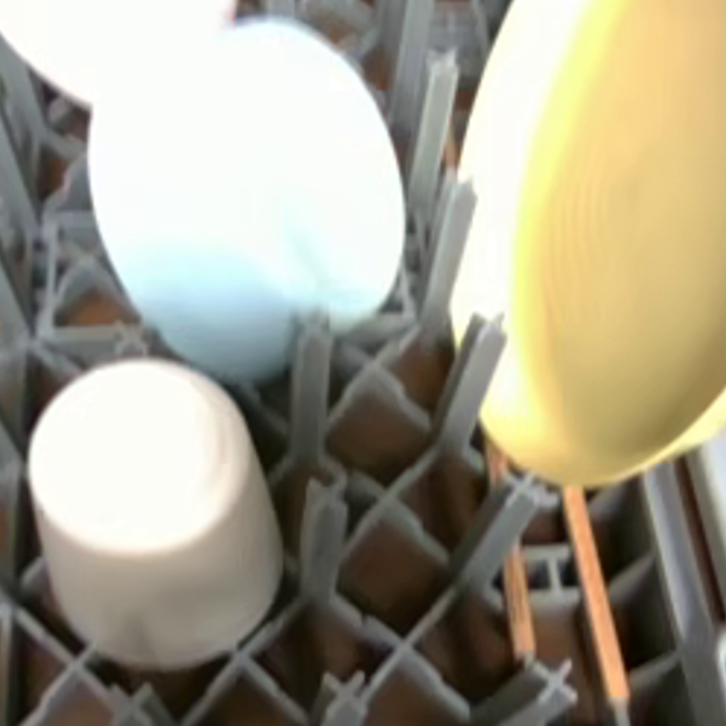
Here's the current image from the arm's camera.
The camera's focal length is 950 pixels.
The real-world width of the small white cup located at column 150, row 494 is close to 2.4 in.
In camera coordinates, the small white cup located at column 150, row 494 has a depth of 9.4 in.
